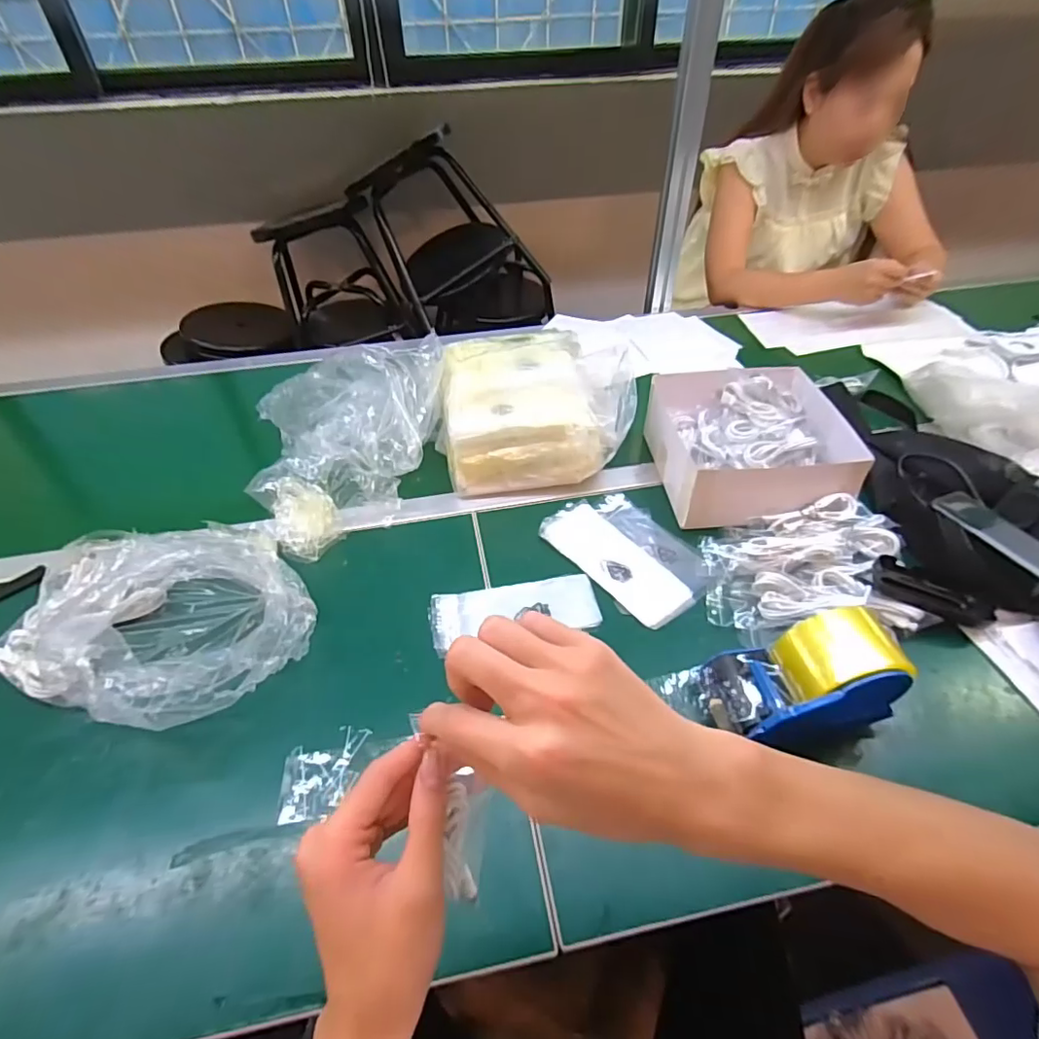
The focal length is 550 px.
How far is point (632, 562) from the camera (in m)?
0.632
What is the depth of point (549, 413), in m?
0.683
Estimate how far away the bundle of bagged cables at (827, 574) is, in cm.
58.7
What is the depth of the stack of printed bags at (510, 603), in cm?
58.6
